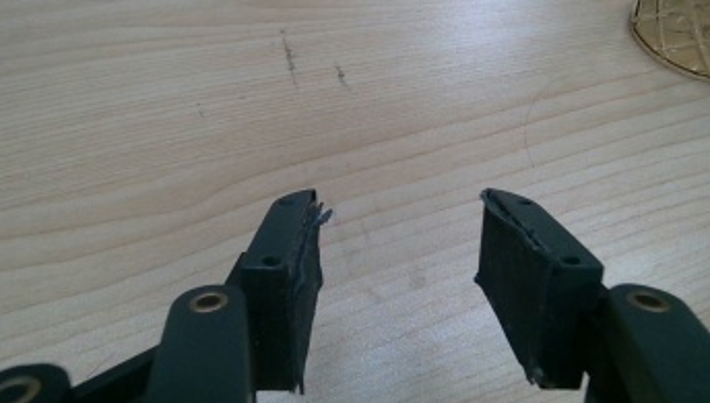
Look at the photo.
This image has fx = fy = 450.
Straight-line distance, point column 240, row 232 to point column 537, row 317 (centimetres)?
11.0 cm.
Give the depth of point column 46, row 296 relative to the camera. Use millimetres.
145 mm.
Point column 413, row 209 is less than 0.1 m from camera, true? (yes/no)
No.
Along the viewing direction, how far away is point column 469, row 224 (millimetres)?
163 mm.
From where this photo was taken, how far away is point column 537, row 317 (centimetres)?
7.6 cm.
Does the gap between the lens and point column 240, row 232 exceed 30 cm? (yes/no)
No.
